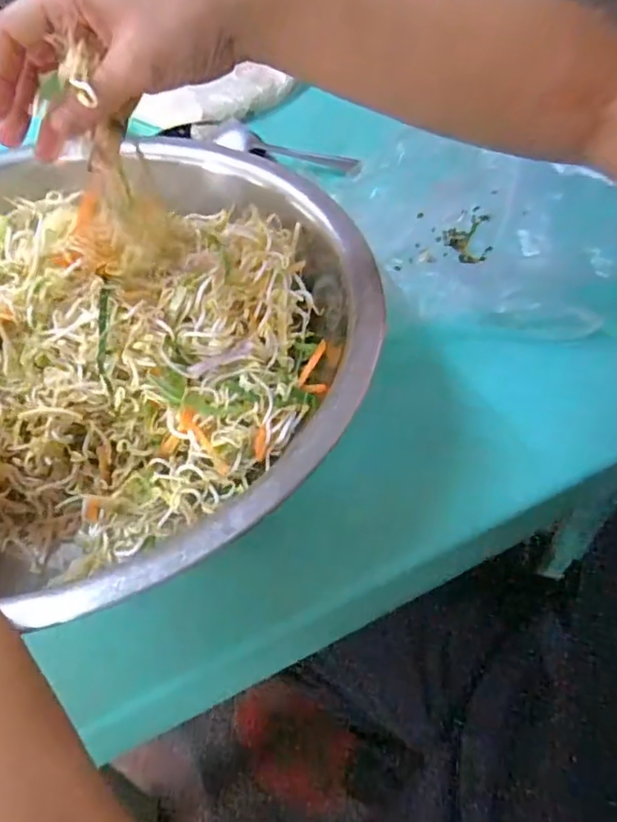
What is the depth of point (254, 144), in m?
0.631
